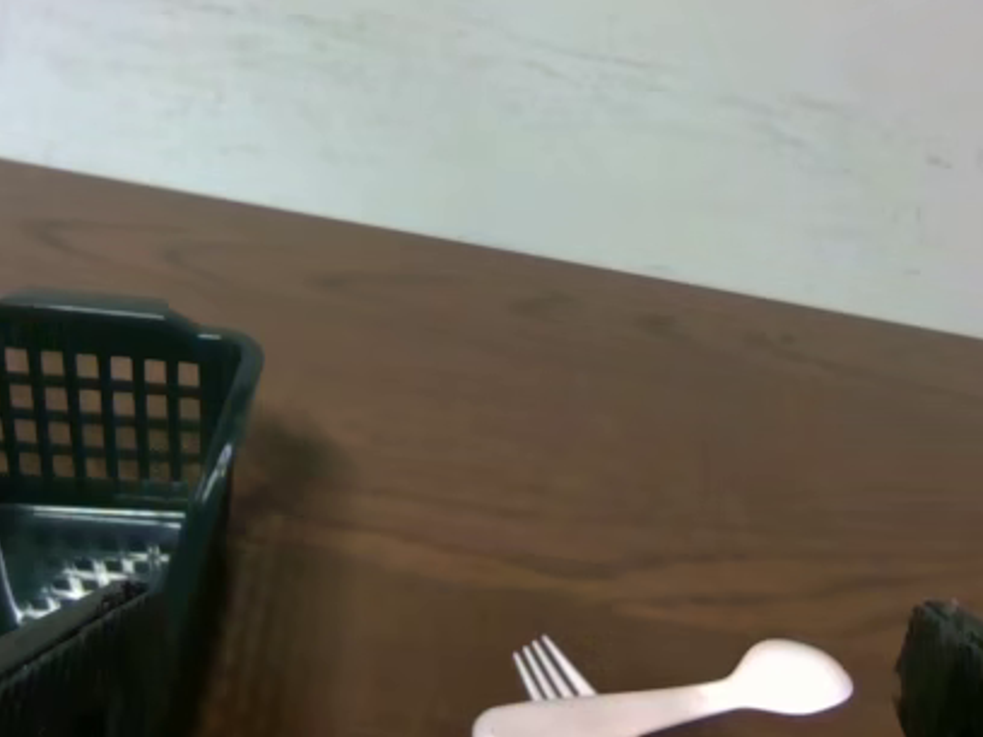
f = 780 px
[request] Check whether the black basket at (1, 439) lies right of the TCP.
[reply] No.
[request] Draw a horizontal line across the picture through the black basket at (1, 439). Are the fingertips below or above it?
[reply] Below.
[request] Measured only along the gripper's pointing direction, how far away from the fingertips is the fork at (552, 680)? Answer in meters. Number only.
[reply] 0.143
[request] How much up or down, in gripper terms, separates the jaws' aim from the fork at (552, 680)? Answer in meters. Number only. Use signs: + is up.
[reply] -0.154
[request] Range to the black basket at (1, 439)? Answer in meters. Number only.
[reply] 0.306
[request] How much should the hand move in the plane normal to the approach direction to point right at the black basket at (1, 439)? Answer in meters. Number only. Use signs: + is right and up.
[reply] (-0.209, -0.082)
